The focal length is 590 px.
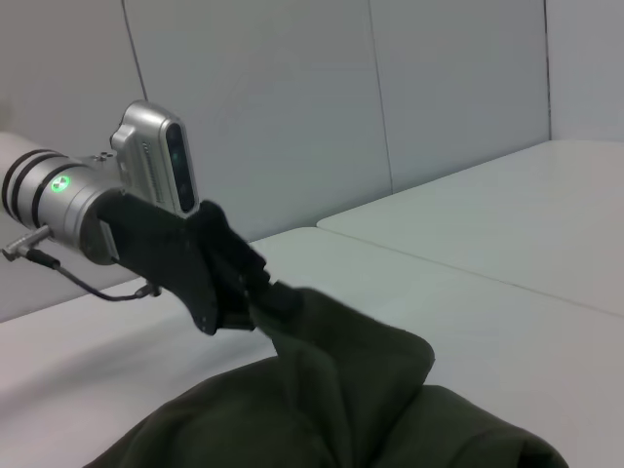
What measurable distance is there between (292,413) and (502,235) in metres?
0.472

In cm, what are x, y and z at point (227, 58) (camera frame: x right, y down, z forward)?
(-13.2, -25.9, 86.8)

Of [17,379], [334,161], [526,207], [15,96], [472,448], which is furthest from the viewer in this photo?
[334,161]

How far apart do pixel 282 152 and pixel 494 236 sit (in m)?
0.365

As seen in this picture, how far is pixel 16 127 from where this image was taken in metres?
0.746

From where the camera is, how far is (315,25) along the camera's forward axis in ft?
3.050

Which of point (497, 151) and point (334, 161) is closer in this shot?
point (334, 161)

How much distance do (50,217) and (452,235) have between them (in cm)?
50.4

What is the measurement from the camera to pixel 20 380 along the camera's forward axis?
1.959 feet

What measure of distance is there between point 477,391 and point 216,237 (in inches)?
8.73

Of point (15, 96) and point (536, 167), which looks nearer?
point (15, 96)

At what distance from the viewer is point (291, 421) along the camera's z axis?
362 mm

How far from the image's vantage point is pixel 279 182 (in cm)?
95.1

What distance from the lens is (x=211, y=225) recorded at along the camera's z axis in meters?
0.433

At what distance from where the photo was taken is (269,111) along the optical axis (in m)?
0.919

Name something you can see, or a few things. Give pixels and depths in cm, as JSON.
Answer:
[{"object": "shirt", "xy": [351, 400], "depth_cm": 34.3}]

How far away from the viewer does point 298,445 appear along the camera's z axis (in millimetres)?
343

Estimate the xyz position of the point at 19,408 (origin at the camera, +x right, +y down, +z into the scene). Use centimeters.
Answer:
(-27.3, 15.8, 54.4)
